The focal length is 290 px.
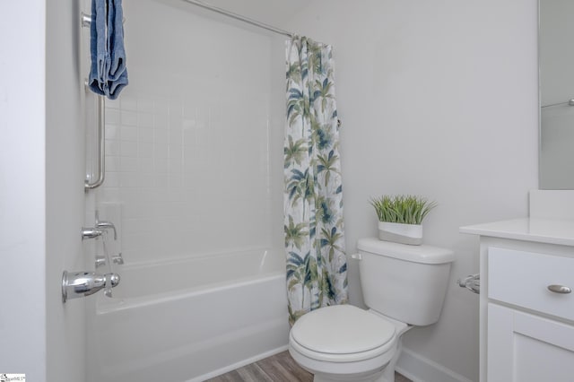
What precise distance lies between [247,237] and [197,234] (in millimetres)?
460

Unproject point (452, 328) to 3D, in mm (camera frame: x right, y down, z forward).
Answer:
(805, 670, 1424)

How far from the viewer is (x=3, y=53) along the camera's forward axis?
1.18 feet

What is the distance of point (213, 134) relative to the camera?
99.7 inches

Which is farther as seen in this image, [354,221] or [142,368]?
[354,221]

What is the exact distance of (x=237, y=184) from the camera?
264 centimetres

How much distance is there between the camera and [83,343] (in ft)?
3.99

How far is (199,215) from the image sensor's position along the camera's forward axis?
2441 mm

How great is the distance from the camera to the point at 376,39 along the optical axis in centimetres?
180

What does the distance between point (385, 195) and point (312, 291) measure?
29.4 inches

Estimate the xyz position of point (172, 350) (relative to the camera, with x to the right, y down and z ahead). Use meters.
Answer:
(-0.58, 0.81, 1.48)

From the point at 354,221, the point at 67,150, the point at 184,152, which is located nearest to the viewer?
the point at 67,150

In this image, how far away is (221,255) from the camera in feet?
8.18

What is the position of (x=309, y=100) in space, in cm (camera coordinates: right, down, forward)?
(15, -59, 191)

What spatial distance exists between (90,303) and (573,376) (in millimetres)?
1698

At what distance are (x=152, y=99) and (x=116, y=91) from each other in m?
1.45

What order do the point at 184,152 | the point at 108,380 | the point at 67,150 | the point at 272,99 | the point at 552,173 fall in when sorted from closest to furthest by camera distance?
the point at 67,150 → the point at 552,173 → the point at 108,380 → the point at 184,152 → the point at 272,99

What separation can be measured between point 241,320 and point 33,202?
1511 millimetres

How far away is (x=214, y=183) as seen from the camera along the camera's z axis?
2521mm

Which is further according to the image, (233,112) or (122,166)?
(233,112)

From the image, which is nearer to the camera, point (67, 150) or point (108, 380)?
point (67, 150)

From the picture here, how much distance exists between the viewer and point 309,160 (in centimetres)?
187

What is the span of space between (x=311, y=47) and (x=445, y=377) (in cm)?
202
